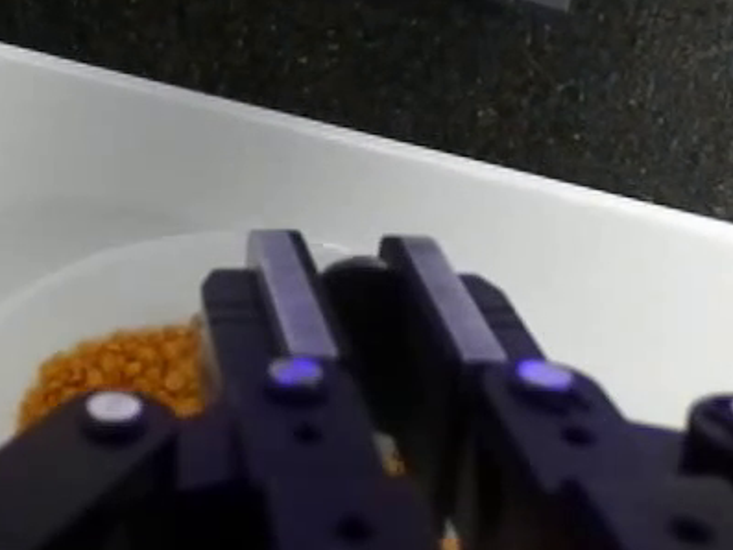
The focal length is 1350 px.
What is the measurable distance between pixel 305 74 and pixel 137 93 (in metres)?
0.891

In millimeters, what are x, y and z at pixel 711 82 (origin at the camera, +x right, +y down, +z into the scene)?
(303, -176, 1266)

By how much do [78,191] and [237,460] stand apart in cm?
20.3

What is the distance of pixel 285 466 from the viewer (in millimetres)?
112

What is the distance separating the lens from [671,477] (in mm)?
116

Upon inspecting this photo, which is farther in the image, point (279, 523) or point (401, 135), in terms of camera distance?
point (401, 135)

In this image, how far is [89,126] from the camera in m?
0.314

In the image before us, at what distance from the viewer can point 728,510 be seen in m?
0.111

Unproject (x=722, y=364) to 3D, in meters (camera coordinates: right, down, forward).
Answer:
(0.082, 0.020, 0.340)

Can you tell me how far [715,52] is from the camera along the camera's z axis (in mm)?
1266

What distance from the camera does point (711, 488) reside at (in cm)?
11.4

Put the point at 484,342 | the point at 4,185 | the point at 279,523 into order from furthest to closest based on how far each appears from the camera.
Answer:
the point at 4,185, the point at 484,342, the point at 279,523

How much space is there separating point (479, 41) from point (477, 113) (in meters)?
0.065

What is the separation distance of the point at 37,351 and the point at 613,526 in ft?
0.713

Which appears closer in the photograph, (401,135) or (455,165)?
(455,165)

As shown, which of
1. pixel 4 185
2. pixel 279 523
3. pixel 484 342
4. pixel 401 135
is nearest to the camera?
pixel 279 523

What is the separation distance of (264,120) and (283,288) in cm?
17.5

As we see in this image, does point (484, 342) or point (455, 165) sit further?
point (455, 165)

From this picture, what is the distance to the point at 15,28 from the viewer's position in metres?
1.144

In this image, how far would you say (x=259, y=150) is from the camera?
0.322 m

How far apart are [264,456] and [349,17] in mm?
1114

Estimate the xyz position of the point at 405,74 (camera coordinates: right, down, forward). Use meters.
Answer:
(0.033, -0.181, 1.214)

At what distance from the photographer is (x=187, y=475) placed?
0.120 m
